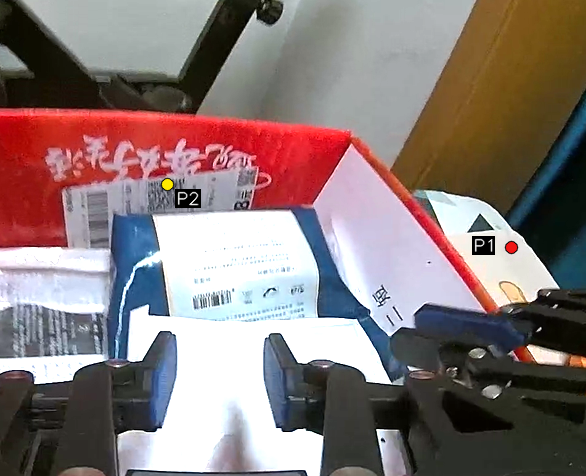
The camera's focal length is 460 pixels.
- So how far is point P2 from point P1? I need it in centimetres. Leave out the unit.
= 50
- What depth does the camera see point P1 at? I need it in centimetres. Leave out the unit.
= 59
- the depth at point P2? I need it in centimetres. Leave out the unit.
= 28
